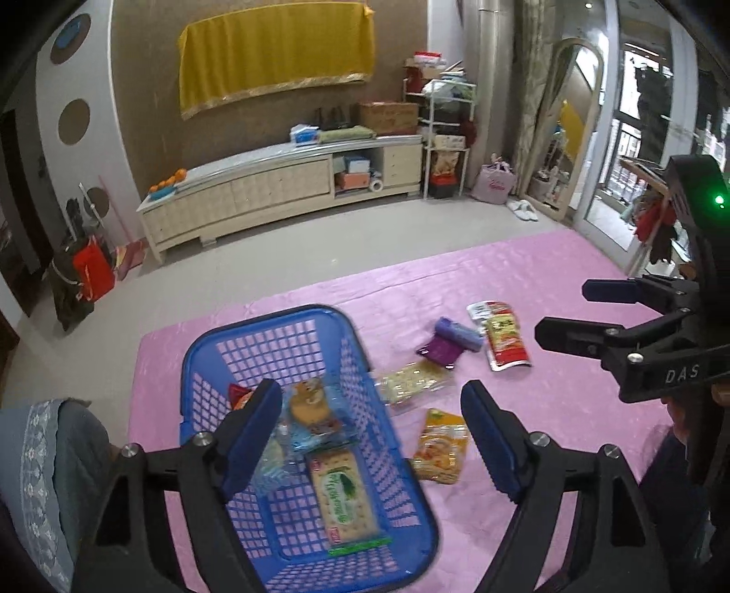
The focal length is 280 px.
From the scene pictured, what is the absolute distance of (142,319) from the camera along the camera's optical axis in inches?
40.58

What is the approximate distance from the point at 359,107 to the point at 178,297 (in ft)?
5.054

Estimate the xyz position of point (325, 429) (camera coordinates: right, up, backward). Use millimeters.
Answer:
(-49, -135, -285)

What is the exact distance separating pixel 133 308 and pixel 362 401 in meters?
1.494

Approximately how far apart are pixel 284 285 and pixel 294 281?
0.050 meters

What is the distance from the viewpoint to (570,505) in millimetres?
218

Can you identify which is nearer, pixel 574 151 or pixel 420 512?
pixel 420 512

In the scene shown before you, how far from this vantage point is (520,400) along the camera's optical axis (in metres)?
0.338

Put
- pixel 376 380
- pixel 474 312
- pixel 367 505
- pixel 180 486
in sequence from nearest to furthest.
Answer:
pixel 180 486, pixel 367 505, pixel 376 380, pixel 474 312

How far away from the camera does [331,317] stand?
282mm

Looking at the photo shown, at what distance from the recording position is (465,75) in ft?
4.189

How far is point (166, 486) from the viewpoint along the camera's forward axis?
5.5 centimetres

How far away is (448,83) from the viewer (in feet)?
4.030

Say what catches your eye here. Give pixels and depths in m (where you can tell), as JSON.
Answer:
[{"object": "grey patterned cloth", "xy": [46, 456]}, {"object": "long cream cabinet", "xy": [273, 182], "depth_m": 1.343}, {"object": "green cracker pack", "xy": [345, 494], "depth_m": 0.250}, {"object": "blue plastic basket", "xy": [188, 388], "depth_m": 0.218}]

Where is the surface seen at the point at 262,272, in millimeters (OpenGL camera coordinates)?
(-505, 162, -1237)

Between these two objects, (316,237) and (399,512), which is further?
(316,237)

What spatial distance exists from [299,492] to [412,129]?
1.836 m

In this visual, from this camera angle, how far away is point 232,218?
1.373 m
